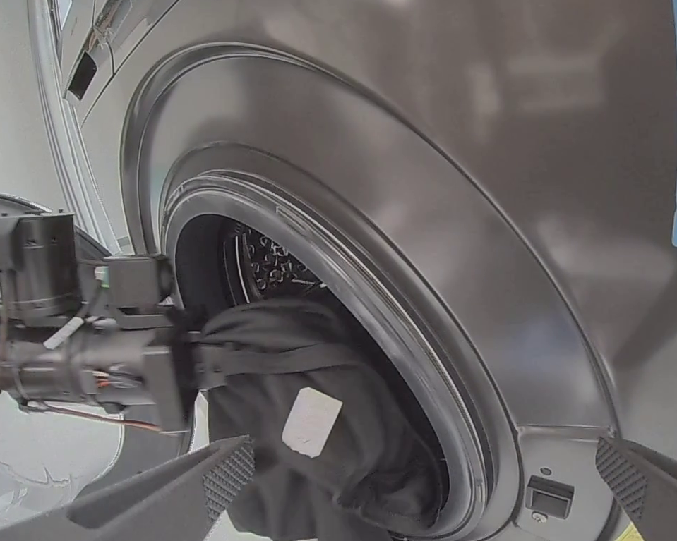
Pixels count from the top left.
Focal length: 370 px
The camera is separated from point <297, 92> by 0.13 m.
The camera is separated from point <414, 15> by 0.08 m.
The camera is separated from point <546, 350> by 0.10 m.
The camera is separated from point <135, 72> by 0.21 m.
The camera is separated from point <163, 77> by 0.19 m.
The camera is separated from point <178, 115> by 0.20 m.
